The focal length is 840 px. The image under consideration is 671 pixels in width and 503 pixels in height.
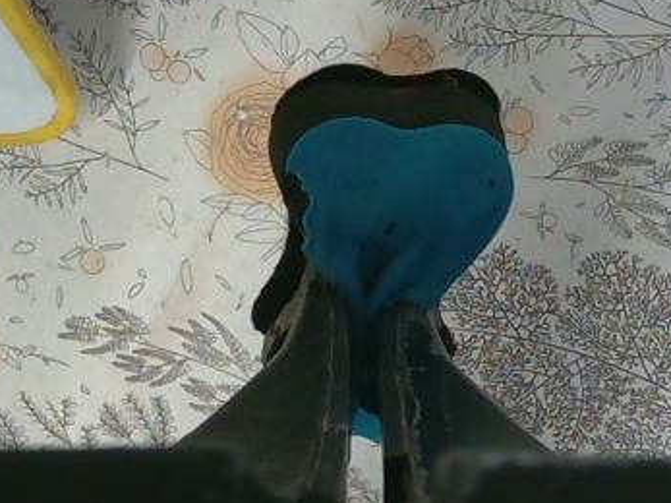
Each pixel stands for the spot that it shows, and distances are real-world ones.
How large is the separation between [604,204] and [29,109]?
0.191m

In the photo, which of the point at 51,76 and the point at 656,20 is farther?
the point at 656,20

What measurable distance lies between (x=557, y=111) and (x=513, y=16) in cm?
3.6

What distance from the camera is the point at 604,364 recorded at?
11.82 inches

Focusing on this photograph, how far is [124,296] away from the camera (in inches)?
12.18

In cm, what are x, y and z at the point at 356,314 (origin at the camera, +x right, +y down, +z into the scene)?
(0.3, 0.9, 12.6)

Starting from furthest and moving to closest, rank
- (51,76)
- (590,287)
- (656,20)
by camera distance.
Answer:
(590,287) > (656,20) > (51,76)

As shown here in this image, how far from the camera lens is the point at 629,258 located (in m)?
0.292

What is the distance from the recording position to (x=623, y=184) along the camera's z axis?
287 mm

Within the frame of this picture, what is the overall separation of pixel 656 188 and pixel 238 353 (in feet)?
0.524

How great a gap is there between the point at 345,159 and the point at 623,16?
195 millimetres

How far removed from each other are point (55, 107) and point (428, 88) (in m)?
0.162

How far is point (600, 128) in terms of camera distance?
0.931 ft

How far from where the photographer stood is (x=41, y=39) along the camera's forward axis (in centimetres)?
22.8

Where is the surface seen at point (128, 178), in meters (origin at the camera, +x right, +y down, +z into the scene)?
(-0.073, -0.026, 0.300)

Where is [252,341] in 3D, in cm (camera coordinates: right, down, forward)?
(-3.0, 3.2, 30.9)

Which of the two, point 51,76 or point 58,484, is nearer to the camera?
point 58,484

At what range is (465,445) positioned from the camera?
0.261ft

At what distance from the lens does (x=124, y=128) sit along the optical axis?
0.974ft

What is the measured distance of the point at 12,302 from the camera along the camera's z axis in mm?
313

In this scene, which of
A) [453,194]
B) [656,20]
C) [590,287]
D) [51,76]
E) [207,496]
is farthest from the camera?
[590,287]

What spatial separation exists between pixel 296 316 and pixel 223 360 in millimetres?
188
